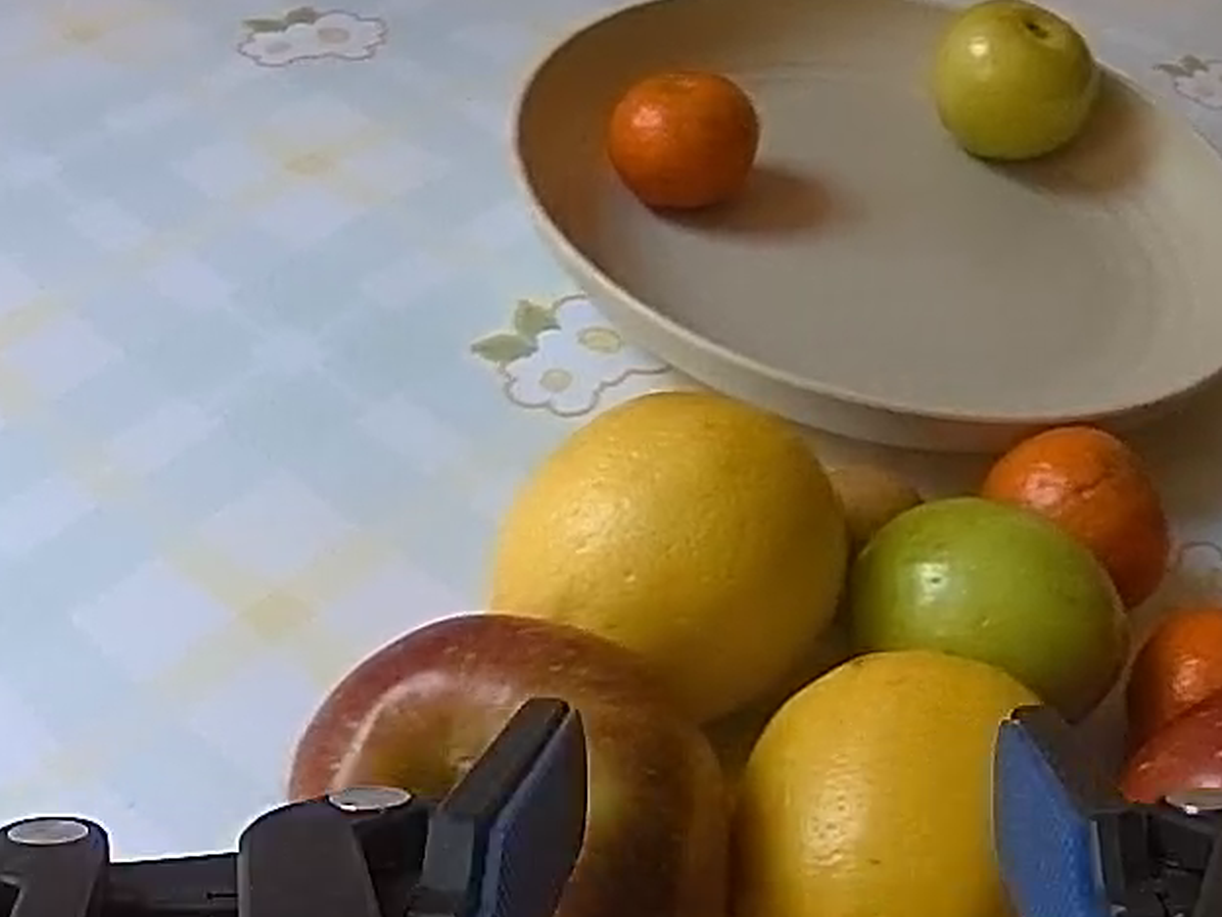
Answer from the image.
- What's the length of the vector from the plate located at <892, 289> to the green apple located at <1011, 75>? A rough figure will do. Tell me briefly.
- Looks like 3in.
- 3in: is the small orange located at <686, 128> wider than that? Yes or no?
- no
